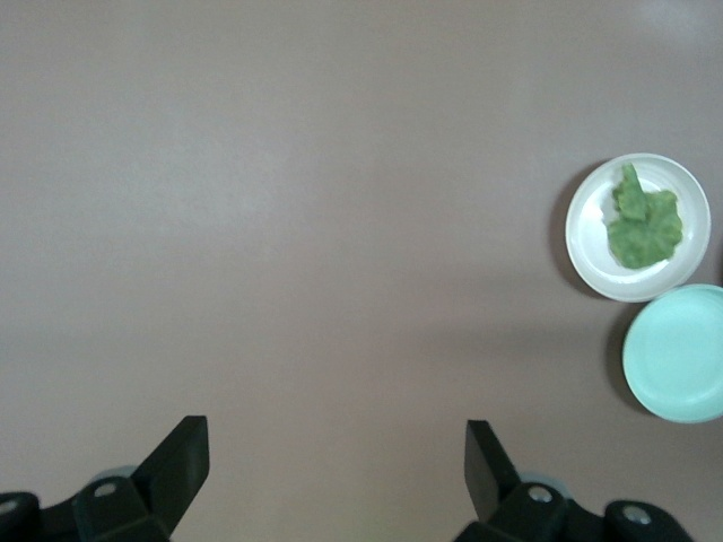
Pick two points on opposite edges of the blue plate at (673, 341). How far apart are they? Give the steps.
Real size: about 18.9 cm
Edges: (672, 290), (672, 420)
Apparent size = 420 - 290 = 130 px
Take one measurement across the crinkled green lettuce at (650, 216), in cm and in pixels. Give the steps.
Real size: about 7.7 cm
Edges: (618, 216), (678, 216)
Apparent size = 678 - 618 = 60 px
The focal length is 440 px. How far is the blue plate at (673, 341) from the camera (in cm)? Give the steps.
Depth = focal length * real size / apparent size = 440 * 18.9 / 130 = 64.0 cm
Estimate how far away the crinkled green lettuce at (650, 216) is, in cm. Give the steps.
Depth = focal length * real size / apparent size = 440 * 7.7 / 60 = 56.5 cm
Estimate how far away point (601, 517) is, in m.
0.102
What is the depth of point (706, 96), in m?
0.591
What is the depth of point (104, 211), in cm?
59.8
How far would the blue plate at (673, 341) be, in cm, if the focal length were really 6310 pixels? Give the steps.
Depth = focal length * real size / apparent size = 6310 * 18.9 / 130 = 917.4 cm
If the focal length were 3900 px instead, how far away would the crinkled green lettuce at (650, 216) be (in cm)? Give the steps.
Depth = focal length * real size / apparent size = 3900 * 7.7 / 60 = 500.5 cm
